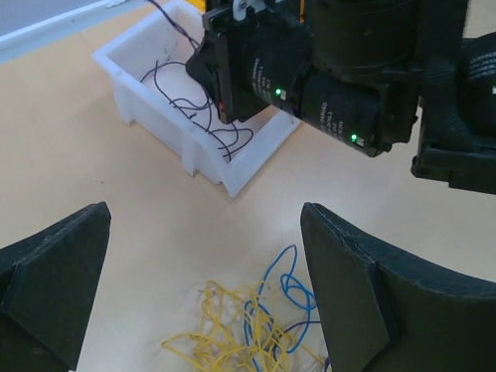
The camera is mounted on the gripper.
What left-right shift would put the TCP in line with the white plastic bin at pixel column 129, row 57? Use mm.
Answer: 83 millimetres to the left
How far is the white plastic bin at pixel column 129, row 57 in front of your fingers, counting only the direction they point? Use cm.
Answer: about 25.0 centimetres
